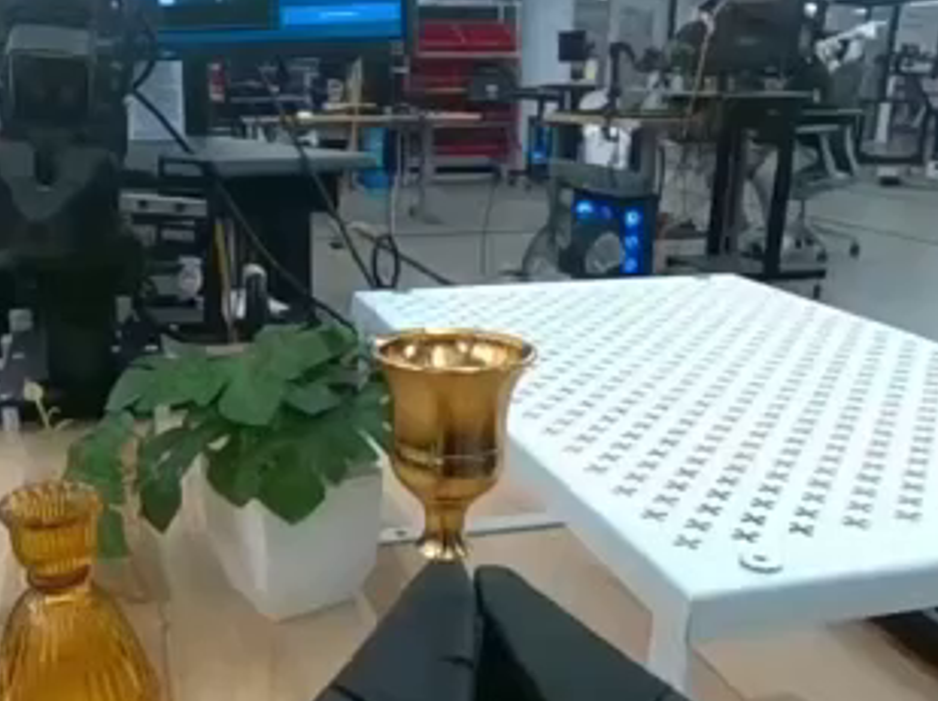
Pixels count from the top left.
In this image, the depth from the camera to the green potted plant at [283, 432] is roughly 15.9 in.
